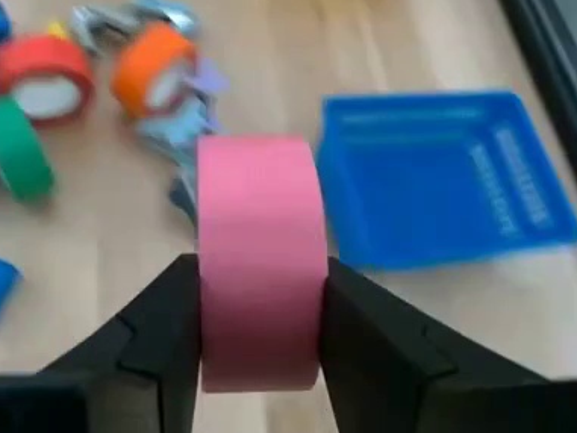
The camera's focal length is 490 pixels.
**The pink tape roll at <258, 276> — depth?**
94 millimeters

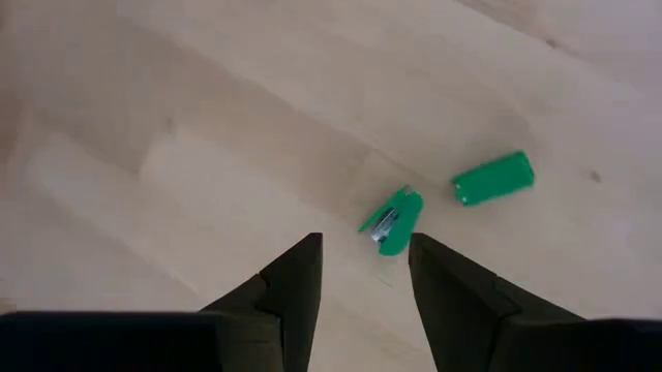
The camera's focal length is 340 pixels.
**The small green stapler at <393, 219> — depth?**
194 millimeters

